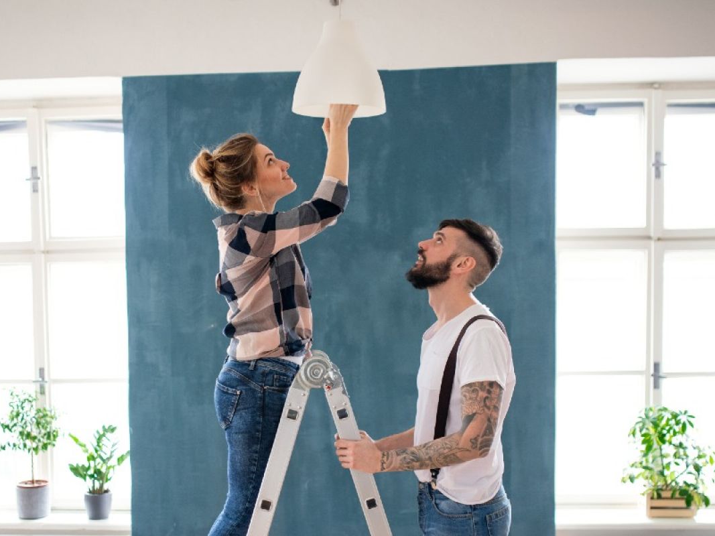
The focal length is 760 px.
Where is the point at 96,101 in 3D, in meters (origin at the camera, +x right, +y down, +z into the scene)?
(-1.22, -0.78, 3.59)

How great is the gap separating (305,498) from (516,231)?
1.40 meters

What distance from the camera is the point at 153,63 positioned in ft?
10.4

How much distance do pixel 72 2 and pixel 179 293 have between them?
1292 millimetres

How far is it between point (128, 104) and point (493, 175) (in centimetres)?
153

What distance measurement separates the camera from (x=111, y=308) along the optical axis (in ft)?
11.9

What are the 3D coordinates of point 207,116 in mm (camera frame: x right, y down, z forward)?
(-617, -621, 3144)

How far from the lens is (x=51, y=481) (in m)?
3.61

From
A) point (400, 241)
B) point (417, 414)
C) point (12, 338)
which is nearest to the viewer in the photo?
point (417, 414)

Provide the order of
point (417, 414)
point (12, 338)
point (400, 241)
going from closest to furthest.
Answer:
point (417, 414) → point (400, 241) → point (12, 338)

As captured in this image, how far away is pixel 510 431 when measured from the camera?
311 centimetres

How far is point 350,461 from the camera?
5.78ft

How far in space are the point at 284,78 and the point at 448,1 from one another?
0.73 metres

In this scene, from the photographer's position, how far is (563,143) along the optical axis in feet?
11.6

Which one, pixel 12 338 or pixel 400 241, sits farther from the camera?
pixel 12 338

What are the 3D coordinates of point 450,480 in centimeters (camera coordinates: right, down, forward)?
(22, 50, 180)

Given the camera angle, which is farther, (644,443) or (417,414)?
(644,443)

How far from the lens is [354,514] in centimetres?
315

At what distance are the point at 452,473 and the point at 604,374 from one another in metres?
1.93

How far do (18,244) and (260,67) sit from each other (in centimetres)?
148

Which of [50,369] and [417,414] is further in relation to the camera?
[50,369]

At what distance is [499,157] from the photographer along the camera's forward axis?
3081mm

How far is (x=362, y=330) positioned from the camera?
313 cm
